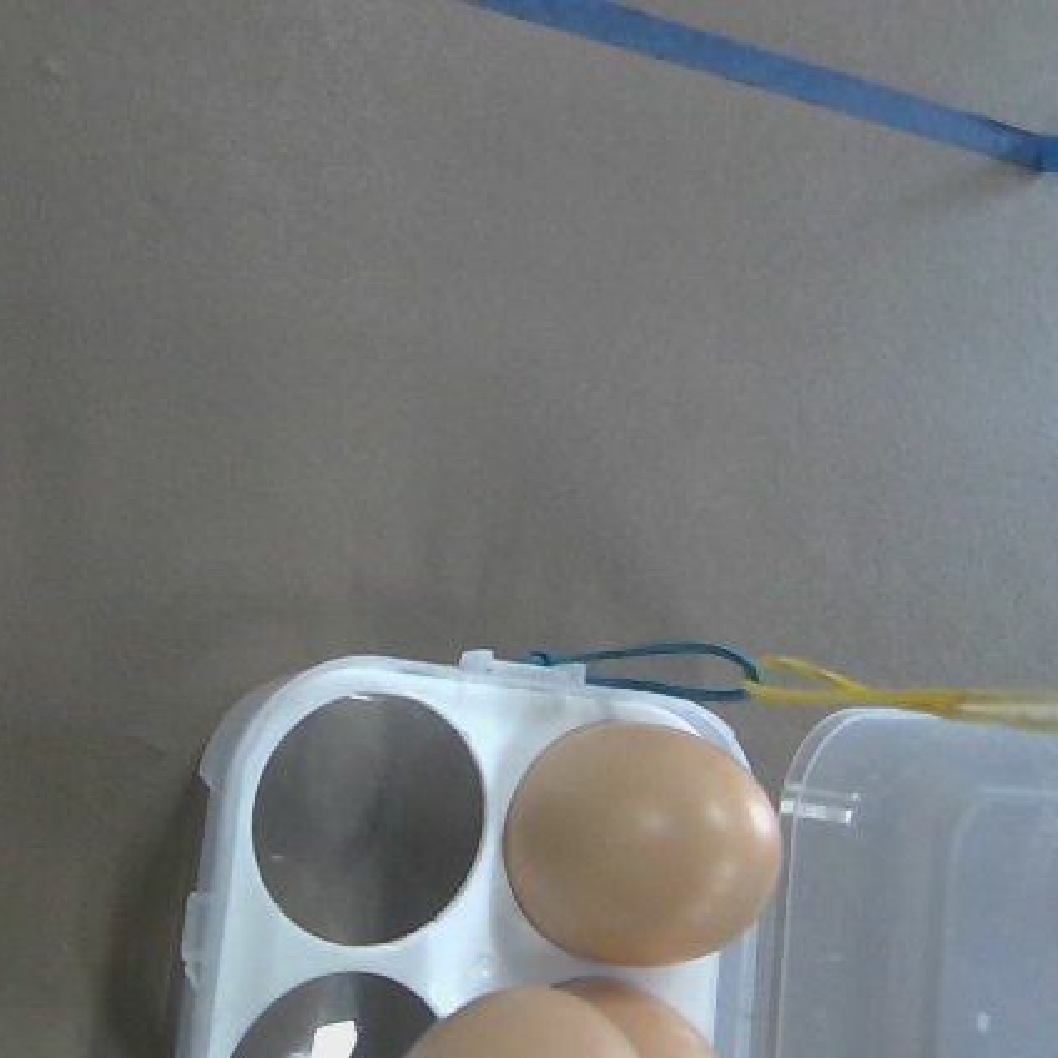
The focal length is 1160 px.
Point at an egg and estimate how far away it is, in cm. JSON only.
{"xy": [640, 834], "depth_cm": 19.1}
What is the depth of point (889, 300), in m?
0.288
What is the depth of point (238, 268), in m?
0.225
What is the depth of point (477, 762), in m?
0.205
